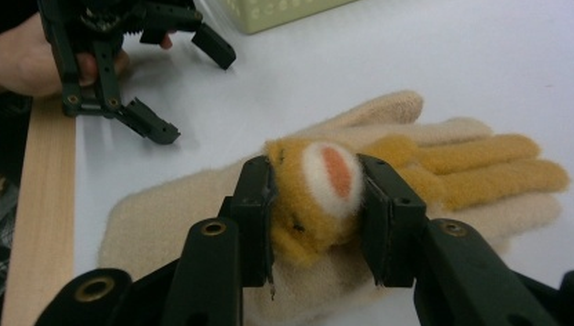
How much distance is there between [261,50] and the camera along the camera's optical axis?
0.298 m

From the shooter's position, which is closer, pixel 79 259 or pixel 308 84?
pixel 79 259

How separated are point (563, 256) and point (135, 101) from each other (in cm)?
28.1

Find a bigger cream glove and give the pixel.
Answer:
(203, 205)

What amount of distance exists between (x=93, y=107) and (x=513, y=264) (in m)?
0.274

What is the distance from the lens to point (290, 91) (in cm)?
26.2

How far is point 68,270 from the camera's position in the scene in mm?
203

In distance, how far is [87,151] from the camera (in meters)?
0.240

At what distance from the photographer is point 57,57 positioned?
0.190 m

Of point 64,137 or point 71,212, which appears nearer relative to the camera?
point 71,212

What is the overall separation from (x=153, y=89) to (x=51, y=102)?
0.119 m

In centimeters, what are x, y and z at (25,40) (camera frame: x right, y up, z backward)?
(-19.2, 9.0, -21.9)

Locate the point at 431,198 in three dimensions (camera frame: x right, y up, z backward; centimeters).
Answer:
(5.4, -1.3, -11.2)

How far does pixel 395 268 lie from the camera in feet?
0.251

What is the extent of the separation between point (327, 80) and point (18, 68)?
9.46 inches

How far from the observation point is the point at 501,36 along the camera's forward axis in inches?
11.23

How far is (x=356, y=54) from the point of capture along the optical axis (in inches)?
11.19

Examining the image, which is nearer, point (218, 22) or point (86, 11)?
point (86, 11)

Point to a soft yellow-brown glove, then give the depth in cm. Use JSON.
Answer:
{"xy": [320, 198], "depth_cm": 8.9}
